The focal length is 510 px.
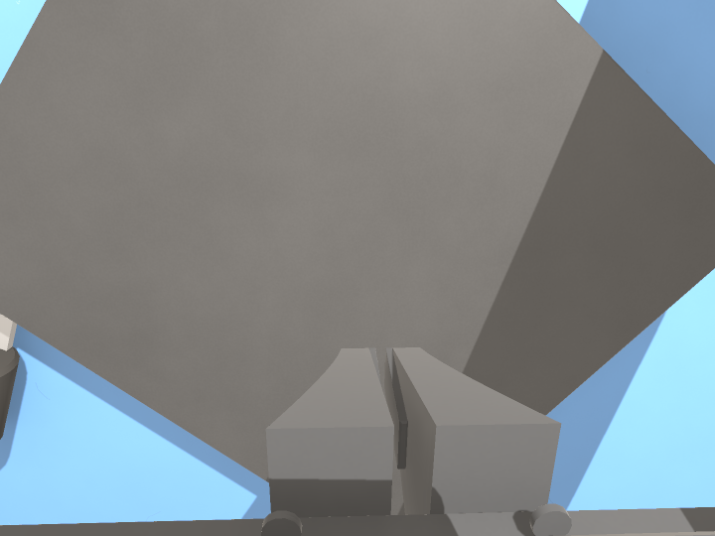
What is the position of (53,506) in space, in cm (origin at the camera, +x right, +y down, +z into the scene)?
(-16.2, 12.7, 27.1)

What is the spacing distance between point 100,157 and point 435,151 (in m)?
0.112

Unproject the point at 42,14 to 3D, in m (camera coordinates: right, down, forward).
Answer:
(-0.096, -0.078, 0.156)

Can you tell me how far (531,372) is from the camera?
198 mm

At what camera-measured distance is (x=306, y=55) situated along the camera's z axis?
0.522 feet

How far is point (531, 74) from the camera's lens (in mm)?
160

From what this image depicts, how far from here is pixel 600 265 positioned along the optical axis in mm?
182

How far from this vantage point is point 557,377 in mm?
198

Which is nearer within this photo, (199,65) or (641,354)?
(199,65)

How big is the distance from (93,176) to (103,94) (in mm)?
27

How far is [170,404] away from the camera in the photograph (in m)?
0.204

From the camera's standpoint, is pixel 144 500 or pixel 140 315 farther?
pixel 144 500

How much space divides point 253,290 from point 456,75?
0.101m

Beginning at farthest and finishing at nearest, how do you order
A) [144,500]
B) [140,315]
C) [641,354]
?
[144,500] → [641,354] → [140,315]

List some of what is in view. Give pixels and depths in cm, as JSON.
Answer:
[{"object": "box", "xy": [336, 200], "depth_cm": 17.5}]

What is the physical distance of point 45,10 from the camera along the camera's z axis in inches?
6.12

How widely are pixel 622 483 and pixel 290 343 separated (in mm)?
194

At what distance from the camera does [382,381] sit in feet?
0.655
